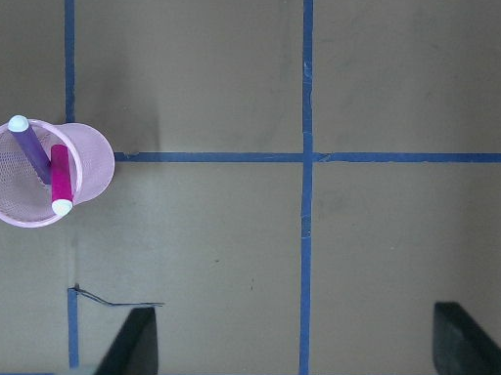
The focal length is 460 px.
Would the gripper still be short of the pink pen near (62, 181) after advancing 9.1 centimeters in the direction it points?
yes
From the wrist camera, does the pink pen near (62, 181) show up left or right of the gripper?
left
